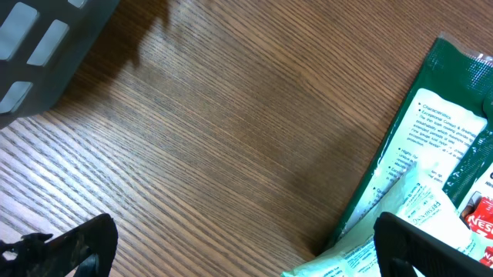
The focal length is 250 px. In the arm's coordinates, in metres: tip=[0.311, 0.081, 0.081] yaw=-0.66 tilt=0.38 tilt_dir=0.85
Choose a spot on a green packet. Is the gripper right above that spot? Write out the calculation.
Green packet: pixel (445, 110)
Spot straight below the gripper: (243, 174)
Error right in the picture ~ 0.142 m
Error up in the picture ~ 0.050 m
Picture right, in the arm's axes = (cos(yaw), sin(yaw)) = (cos(-0.66), sin(-0.66)) = (0.790, -0.613)
Picture up, in the arm's axes = (-sin(yaw), cos(yaw)) = (0.613, 0.790)
Move = error right * picture right + error up * picture up = 0.142 * (0.790, -0.613) + 0.050 * (0.613, 0.790) = (0.143, -0.048) m
Target = tip + move = (0.311, 0.081) + (0.143, -0.048) = (0.454, 0.033) m
Distance to move = sqrt(0.143**2 + (-0.048)**2) = 0.151 m
Lined up (within 0.02 m)? 0.151 >= 0.02, so no
